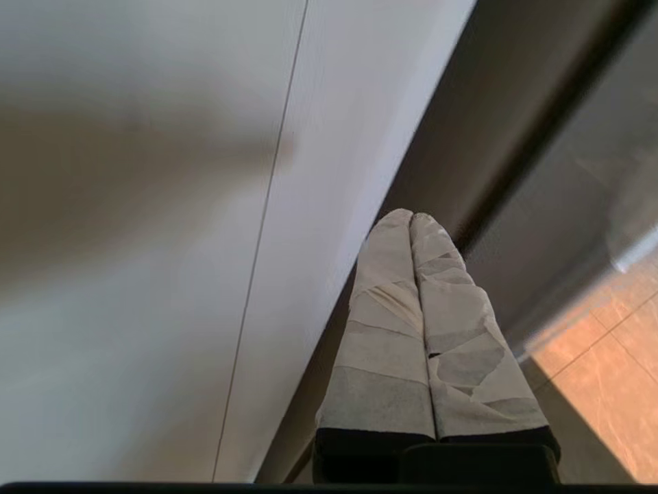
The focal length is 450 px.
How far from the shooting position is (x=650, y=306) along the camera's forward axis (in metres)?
1.60

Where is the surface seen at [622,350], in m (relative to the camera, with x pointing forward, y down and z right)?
(1.435, 0.355, 1.008)

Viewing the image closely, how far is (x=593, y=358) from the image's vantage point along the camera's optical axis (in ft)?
4.56

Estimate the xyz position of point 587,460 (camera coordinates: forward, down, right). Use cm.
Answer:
(115.9, 59.2, 71.5)

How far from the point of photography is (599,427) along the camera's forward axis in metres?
1.23

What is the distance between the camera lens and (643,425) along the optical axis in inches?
49.69

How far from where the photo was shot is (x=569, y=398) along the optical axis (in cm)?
127.3

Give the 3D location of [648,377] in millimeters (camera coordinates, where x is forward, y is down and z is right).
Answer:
(1383, 434, 1064)

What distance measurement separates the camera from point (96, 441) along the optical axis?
0.19 m

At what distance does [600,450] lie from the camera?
118.4cm

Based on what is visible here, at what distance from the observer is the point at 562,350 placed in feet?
4.54

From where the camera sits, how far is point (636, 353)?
56.64 inches
